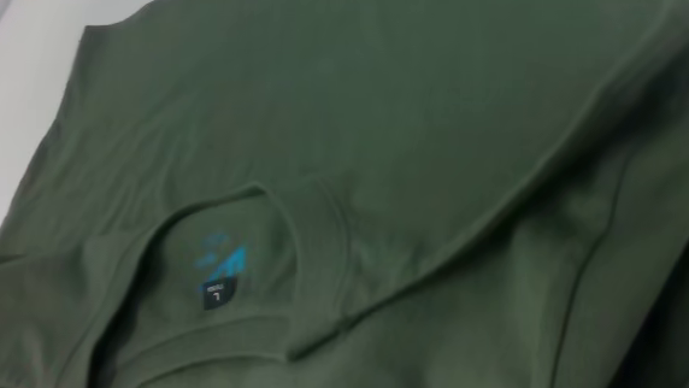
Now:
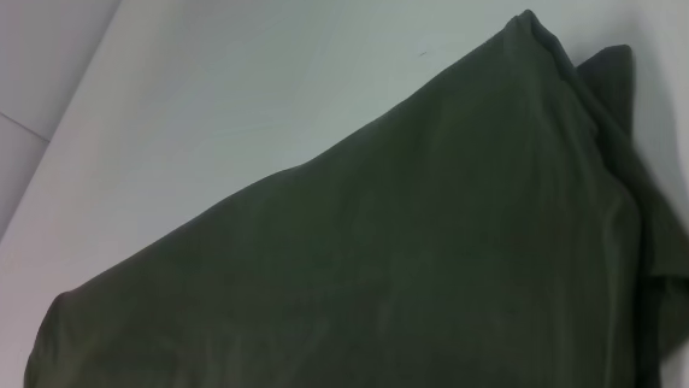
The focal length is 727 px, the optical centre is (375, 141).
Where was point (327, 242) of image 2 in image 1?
[295, 255]
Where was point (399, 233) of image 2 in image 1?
[393, 254]
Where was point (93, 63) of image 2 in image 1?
[13, 6]
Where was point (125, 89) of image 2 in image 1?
[49, 40]
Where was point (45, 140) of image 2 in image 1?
out of view
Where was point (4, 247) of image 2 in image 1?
out of view
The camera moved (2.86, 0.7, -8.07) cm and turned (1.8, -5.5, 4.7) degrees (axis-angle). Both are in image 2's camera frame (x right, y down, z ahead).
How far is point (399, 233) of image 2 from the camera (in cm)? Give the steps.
Same point in image 1: (393, 254)
Lens distortion: small
Corrected for the turn = (393, 254) rotated by (-1.8, 5.5, -4.7) degrees = (474, 274)
Parallax in x = 474 - 399 = 75 px
Pixels from centre = 474 - 375 = 99 px
Depth = (focal length * move right - pixels from centre * move ahead) / parallax = (727 * 2.86 - 99 * (-8.07)) / 75 = (2079.22 - (-798.93)) / 75 = 2878.15 / 75 = 38.4 cm
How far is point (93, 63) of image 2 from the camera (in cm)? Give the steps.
Same point in image 1: (13, 6)
Lens distortion: small
Corrected for the turn = (13, 6) rotated by (-1.8, 5.5, -4.7) degrees = (89, 60)
Parallax in x = 89 - 93 = -4 px, too small to triangulate
Depth: about 110.4 cm
